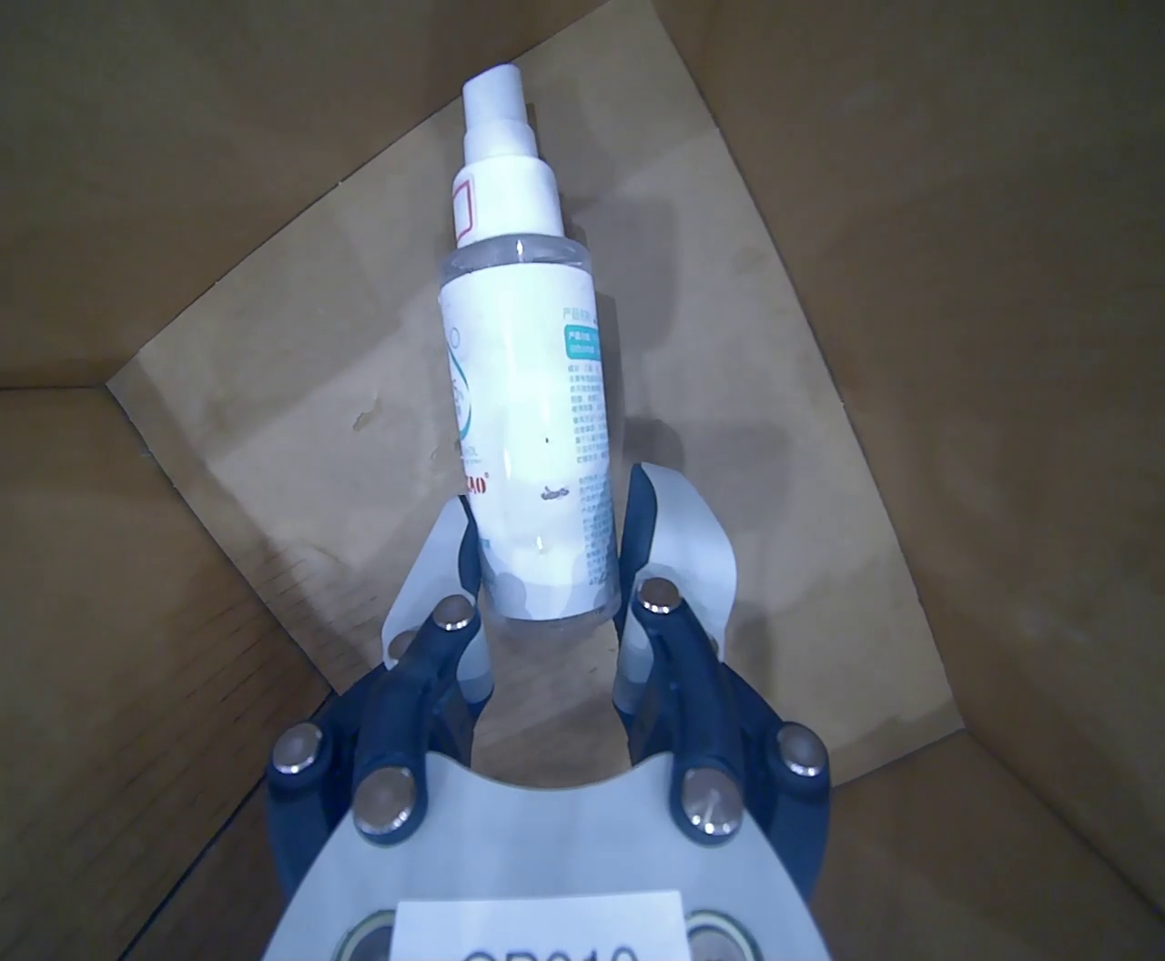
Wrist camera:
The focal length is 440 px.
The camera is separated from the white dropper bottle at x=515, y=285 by 86mm.
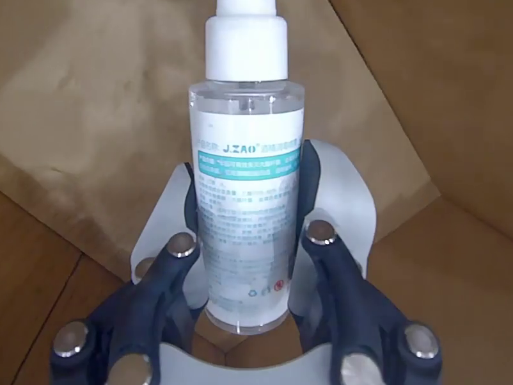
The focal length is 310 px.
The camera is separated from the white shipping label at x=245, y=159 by 95mm.
